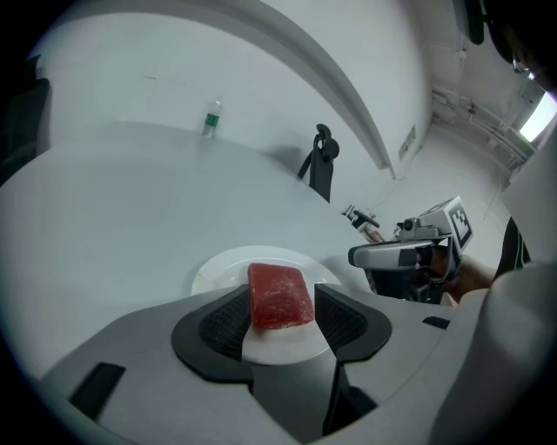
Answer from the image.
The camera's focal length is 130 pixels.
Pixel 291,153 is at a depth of 946 mm.
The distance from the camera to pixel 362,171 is 1557 mm.
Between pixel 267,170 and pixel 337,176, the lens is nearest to pixel 267,170.
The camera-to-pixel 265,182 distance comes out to 393 mm.
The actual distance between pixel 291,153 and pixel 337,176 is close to 715 mm.
